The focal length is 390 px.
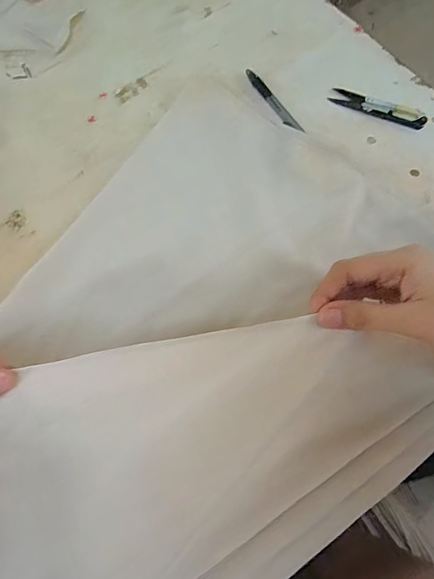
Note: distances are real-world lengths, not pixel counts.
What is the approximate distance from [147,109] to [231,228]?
7.01 inches

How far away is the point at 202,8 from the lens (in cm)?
48.7

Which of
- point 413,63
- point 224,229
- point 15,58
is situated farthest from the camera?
point 413,63

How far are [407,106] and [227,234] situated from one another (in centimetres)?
25.0

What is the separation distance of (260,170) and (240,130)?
5.3 cm

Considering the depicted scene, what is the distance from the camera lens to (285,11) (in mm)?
478

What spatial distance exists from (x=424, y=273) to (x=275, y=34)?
37.8 cm

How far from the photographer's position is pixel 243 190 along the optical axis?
0.369 meters

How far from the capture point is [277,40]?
0.461 m

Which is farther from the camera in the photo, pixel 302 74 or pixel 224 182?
pixel 302 74

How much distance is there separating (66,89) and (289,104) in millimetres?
248

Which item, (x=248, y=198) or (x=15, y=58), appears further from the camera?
(x=15, y=58)

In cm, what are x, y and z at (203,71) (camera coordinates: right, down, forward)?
(-1.6, -25.1, 45.3)

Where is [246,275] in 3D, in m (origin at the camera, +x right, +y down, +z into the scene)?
(0.027, -0.012, 0.357)

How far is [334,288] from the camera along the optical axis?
0.818ft

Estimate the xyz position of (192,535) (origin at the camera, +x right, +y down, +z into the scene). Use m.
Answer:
(-0.018, 0.176, 0.282)

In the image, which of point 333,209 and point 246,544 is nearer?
point 246,544

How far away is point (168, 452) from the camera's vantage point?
28.3cm

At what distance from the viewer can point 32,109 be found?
43.1cm

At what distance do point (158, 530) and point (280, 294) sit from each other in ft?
0.676

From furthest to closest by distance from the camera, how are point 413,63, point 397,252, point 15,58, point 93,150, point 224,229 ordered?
point 413,63
point 15,58
point 93,150
point 224,229
point 397,252

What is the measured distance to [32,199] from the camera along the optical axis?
39.6cm

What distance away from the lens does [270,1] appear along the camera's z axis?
1.589 ft
